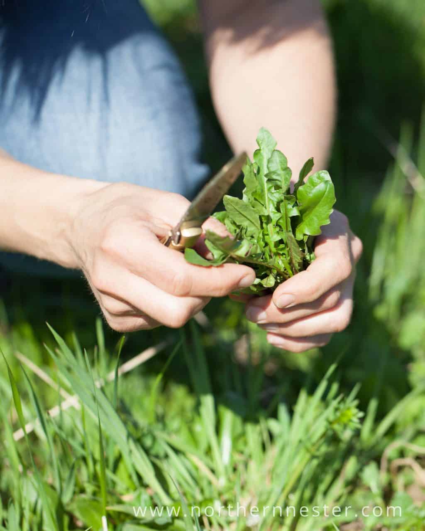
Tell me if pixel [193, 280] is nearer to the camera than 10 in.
No.
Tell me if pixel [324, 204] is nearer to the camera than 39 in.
Yes.
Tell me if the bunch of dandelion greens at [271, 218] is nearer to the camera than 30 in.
Yes.
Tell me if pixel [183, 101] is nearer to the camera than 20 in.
No.
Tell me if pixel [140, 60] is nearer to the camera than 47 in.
Yes.
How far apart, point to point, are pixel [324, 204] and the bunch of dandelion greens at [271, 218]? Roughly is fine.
About 4 cm.
